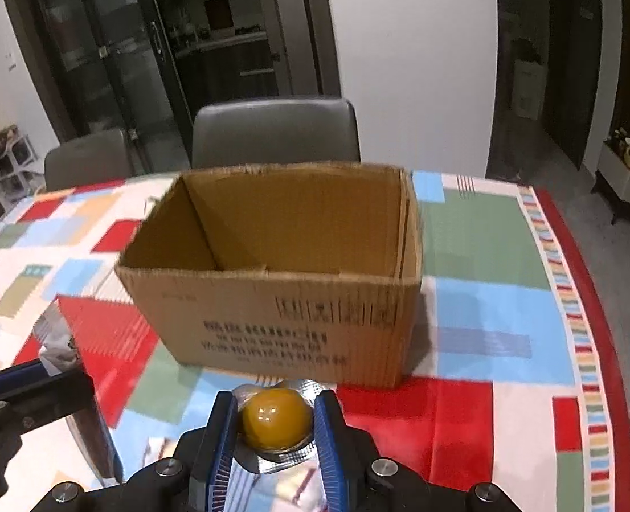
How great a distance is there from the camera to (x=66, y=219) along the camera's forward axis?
0.654m

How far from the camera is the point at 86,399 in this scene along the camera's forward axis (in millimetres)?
118

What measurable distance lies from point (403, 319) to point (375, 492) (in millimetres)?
165

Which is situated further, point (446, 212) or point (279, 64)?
point (279, 64)

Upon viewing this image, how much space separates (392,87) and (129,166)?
0.950 metres

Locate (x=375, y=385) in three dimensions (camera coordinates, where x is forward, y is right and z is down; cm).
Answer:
(30.3, 5.7, 11.6)

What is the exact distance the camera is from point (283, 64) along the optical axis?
1.434 m

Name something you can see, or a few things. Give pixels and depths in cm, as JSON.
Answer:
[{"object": "foil-backed yellow jelly cup", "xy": [274, 420], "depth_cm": 10.5}]

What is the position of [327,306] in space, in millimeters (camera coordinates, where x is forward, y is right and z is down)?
(230, 8, 33)

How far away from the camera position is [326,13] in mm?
1035

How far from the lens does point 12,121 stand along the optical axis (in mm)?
1438

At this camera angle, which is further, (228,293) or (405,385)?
(405,385)

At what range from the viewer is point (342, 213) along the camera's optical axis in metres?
0.352

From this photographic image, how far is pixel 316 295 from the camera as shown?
223 millimetres

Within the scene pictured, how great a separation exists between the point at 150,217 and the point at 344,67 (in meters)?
1.133

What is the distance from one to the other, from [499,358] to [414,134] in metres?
1.164

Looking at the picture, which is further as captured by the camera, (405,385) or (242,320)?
(405,385)

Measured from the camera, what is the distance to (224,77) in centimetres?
306.5
